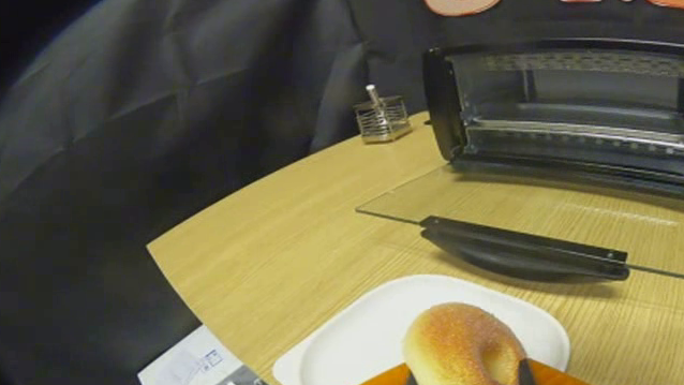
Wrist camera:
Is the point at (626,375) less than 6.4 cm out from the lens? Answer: no
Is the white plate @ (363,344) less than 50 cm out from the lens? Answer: yes
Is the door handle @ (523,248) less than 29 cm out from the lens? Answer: yes
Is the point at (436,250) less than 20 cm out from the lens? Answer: no
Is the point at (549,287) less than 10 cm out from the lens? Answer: no
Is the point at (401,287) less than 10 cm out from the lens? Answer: no
